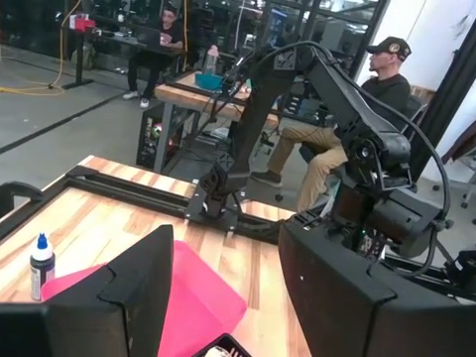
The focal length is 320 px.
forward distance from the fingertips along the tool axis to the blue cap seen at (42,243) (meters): 0.313
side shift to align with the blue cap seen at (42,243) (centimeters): left by 24.6
